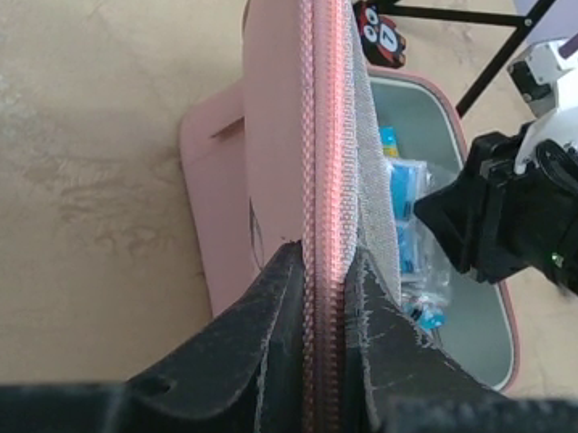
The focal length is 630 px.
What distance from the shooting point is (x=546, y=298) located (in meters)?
0.710

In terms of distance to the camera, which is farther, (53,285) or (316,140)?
(53,285)

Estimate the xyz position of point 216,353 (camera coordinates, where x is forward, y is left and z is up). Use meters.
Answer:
(0.087, 0.009, -0.018)

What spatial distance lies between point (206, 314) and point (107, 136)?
0.128 meters

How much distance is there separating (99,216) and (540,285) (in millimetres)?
524

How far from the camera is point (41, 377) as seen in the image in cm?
34.1

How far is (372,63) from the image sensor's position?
606mm

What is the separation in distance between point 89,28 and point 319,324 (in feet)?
1.187

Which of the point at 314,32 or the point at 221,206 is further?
the point at 221,206

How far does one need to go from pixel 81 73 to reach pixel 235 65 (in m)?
0.127

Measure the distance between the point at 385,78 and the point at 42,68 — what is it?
24.5cm

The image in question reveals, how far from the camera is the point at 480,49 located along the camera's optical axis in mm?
781

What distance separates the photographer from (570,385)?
0.690m

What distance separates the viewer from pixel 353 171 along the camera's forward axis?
13.0cm

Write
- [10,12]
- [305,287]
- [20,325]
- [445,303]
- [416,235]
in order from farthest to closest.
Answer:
[445,303]
[416,235]
[10,12]
[20,325]
[305,287]

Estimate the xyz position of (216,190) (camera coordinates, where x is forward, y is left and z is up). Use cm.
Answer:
(39.6, 4.4, 1.7)

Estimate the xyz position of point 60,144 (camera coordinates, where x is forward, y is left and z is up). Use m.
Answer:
(0.379, 0.132, 0.043)

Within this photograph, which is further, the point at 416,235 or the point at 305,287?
the point at 416,235

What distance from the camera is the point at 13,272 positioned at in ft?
1.134

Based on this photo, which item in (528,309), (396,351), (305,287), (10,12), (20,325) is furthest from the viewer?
(528,309)

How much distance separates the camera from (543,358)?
67.0 cm

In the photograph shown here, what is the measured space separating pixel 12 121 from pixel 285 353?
32.5 centimetres

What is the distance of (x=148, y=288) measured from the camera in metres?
0.392
